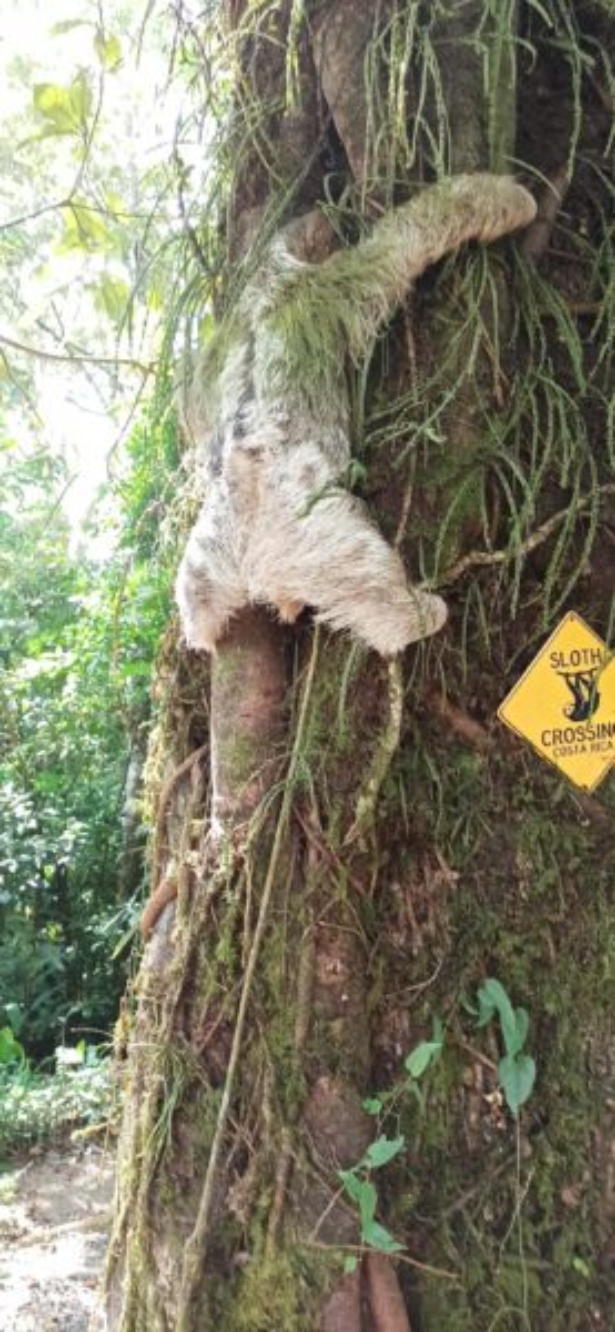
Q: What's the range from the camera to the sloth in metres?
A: From where the picture was taken, the sloth is about 1.54 m away.
